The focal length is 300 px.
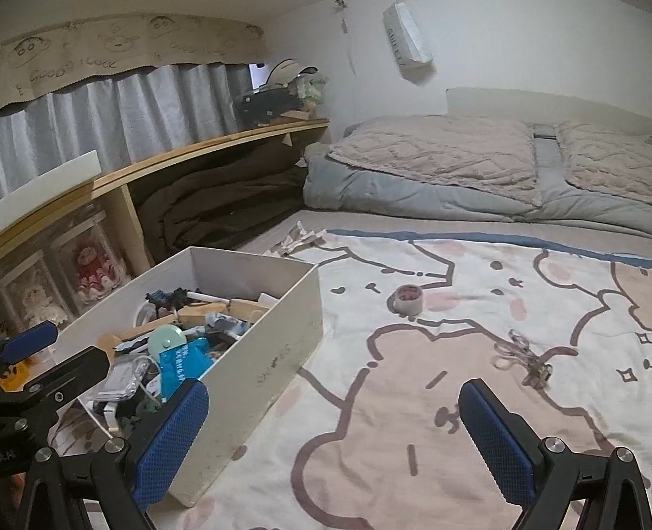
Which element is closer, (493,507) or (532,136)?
(493,507)

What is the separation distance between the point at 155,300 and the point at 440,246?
52.0 cm

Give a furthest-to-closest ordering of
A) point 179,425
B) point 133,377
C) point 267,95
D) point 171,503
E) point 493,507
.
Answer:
1. point 267,95
2. point 133,377
3. point 171,503
4. point 493,507
5. point 179,425

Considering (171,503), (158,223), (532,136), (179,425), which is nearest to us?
(179,425)

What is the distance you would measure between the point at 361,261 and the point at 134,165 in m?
0.563

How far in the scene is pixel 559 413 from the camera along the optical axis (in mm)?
205

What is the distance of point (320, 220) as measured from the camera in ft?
3.020

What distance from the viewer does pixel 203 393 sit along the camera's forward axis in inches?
3.72

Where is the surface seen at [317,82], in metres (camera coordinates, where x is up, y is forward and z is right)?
(0.797, 1.129, -0.042)

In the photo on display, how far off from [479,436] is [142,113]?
1.179m

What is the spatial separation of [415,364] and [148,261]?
622mm

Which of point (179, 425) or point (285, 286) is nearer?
point (179, 425)

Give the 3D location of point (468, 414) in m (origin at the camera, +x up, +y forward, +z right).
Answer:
(-0.052, 0.087, 0.050)

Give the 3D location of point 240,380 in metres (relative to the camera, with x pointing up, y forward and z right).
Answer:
(-0.108, 0.260, -0.082)

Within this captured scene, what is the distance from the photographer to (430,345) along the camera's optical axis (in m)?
0.358

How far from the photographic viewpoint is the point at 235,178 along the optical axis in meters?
0.755

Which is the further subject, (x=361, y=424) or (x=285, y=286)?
(x=285, y=286)

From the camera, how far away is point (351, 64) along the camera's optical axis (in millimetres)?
1131

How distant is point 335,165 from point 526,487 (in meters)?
0.950

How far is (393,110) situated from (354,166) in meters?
0.497

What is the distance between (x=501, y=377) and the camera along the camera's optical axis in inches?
10.87

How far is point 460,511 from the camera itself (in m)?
0.157

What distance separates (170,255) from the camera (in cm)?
60.9
